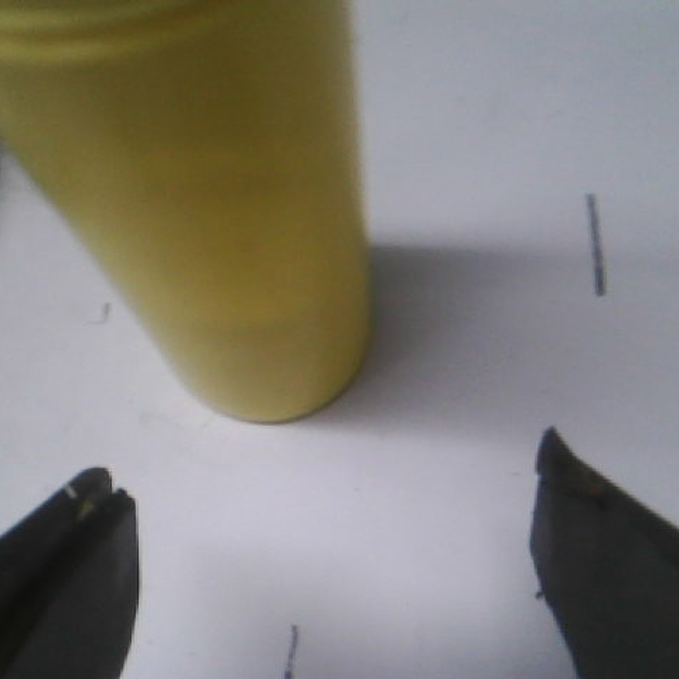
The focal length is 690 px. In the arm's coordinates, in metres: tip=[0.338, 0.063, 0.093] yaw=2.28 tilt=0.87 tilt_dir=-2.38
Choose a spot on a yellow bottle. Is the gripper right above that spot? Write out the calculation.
Yellow bottle: pixel (186, 130)
Going straight down, the gripper lands at: (354, 586)
Gap right in the picture ≈ -0.015 m
Gap up in the picture ≈ 0.038 m
Picture right, in the arm's axes = (cos(yaw), sin(yaw)) = (cos(2.28), sin(2.28)) = (-0.651, 0.759)
Picture up, in the arm's axes = (-sin(yaw), cos(yaw)) = (-0.759, -0.651)
Move = gap right * picture right + gap up * picture up = -0.015 * (-0.651, 0.759) + 0.038 * (-0.759, -0.651) = (-0.019, -0.036) m
New position = tip + move = (0.338, 0.063) + (-0.019, -0.036) = (0.319, 0.027) m
Length of the move = sqrt((-0.019)^2 + (-0.036)^2) = 0.041 m
Lined up (within 0.02 m)? 0.041 >= 0.02, so no
